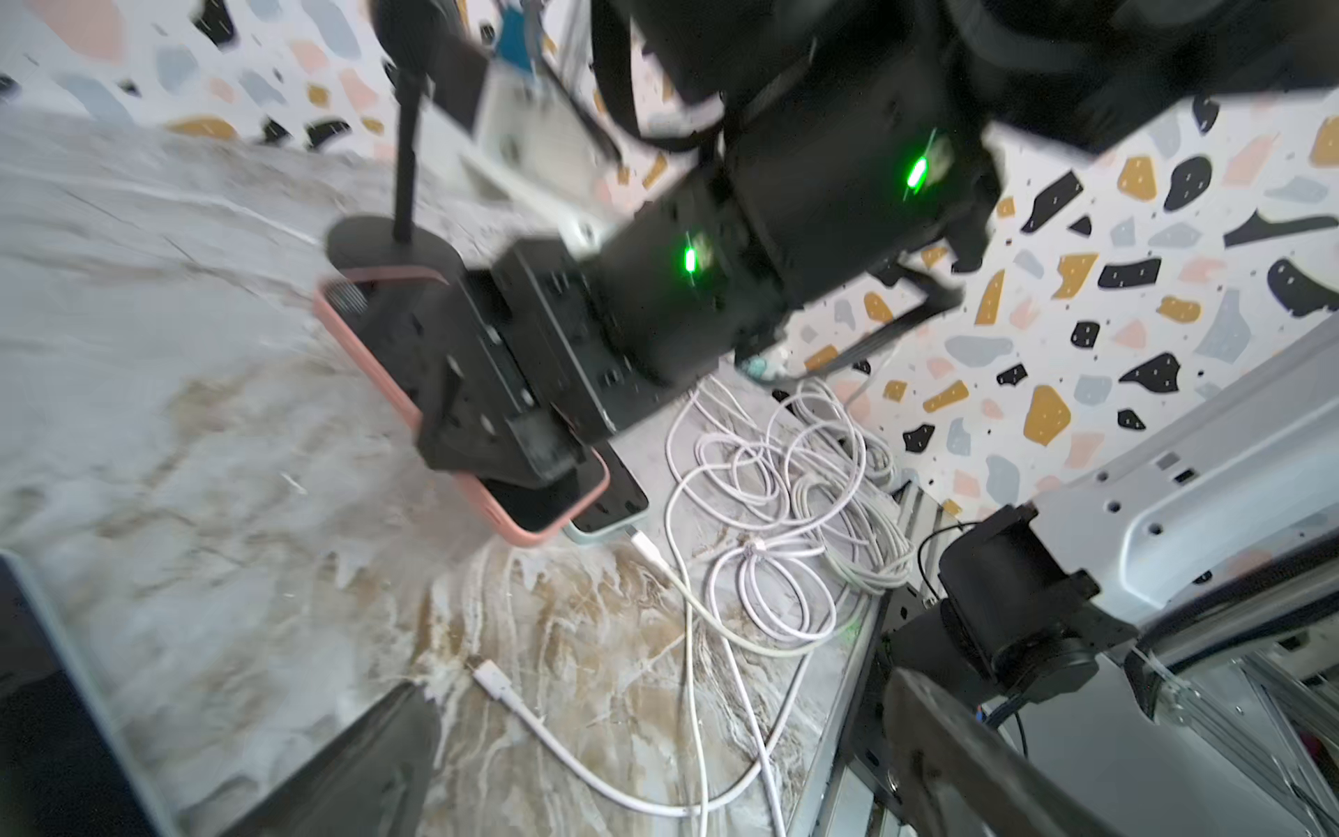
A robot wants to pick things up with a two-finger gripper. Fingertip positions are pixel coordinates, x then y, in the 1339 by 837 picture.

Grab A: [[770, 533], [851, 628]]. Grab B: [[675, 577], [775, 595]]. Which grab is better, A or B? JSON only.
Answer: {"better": "B", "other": "slips"}

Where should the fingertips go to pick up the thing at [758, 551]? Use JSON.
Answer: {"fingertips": [[722, 550], [796, 668]]}

